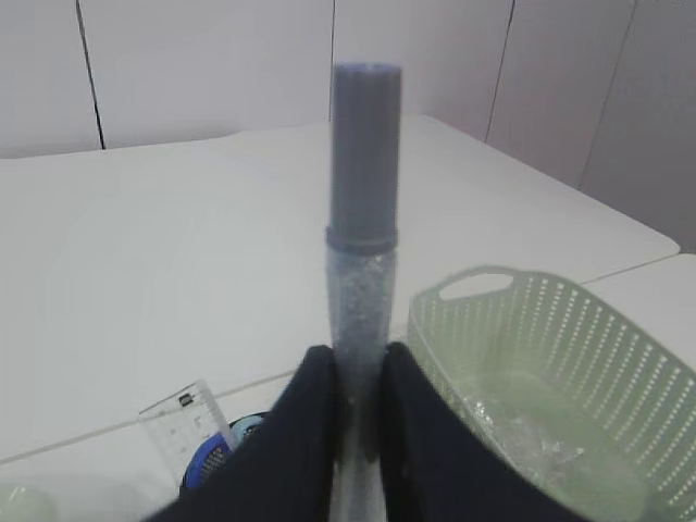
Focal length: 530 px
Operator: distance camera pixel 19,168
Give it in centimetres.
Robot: 76.4 cm
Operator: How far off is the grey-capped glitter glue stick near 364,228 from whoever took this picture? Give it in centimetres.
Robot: 9.7 cm
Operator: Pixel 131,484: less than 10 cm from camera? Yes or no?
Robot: no
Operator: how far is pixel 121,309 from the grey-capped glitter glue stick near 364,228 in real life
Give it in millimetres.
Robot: 466 mm
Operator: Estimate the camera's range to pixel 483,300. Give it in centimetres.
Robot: 43.0 cm
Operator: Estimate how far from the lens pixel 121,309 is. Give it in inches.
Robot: 19.9 in
